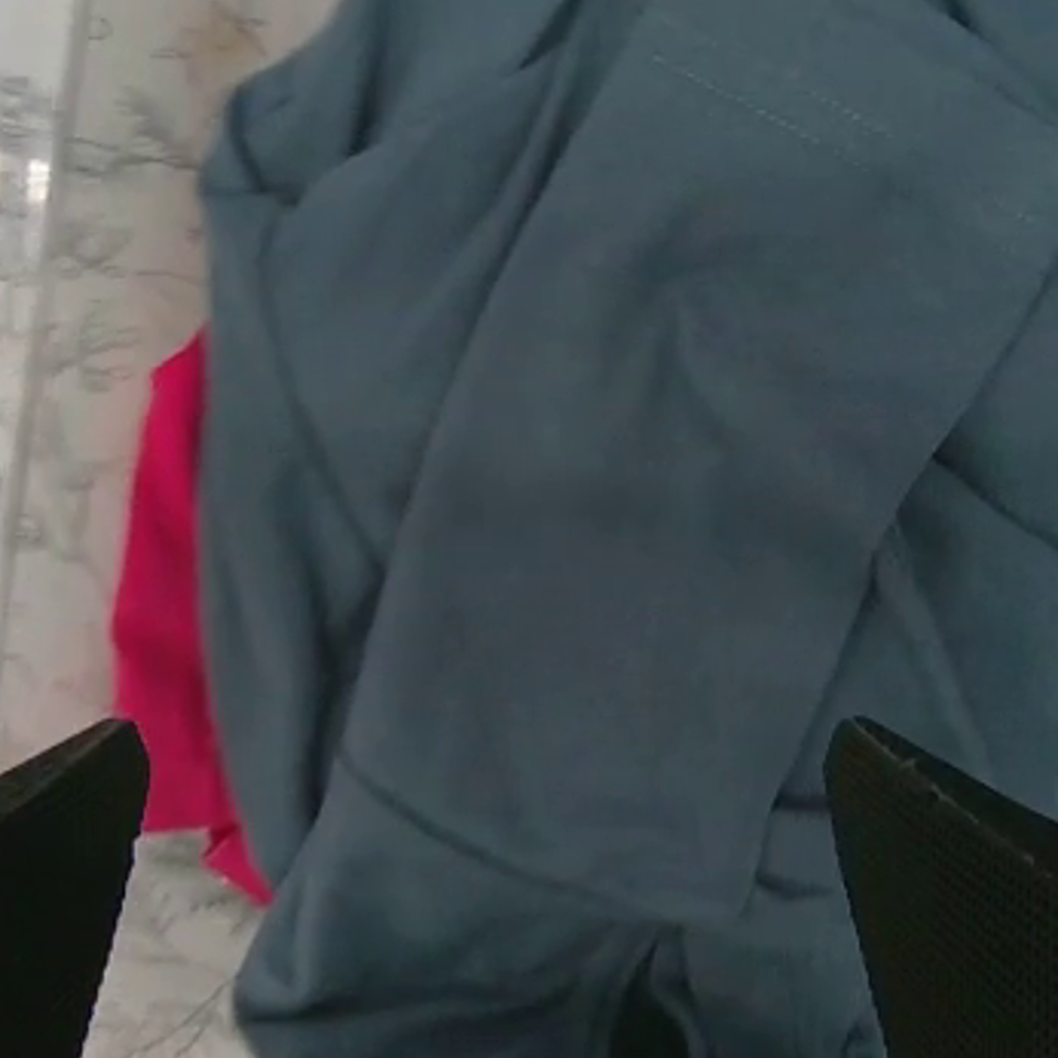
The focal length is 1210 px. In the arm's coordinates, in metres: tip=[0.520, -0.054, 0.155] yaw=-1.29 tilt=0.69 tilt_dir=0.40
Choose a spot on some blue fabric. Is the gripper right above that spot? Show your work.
Blue fabric: at (808, 285)
Spot straight below the gripper: (533, 607)
Gap right in the image ≈ 0.049 m
Gap up in the image ≈ 0.060 m
Image right, in the arm's axes = (cos(yaw), sin(yaw)) = (cos(-1.29), sin(-1.29)) = (0.277, -0.961)
Image up, in the arm's axes = (-sin(yaw), cos(yaw)) = (0.961, 0.277)
Move = gap right · image right + gap up · image up = 0.049 · (0.277, -0.961) + 0.060 · (0.961, 0.277) = (0.071, -0.030) m
Goal = tip + move = (0.520, -0.054) + (0.071, -0.030) = (0.591, -0.084) m
Length of the move = √(0.071² + (-0.030)²) = 0.077 m
Lined up (within 0.02 m)? 0.077 ≥ 0.02, so no
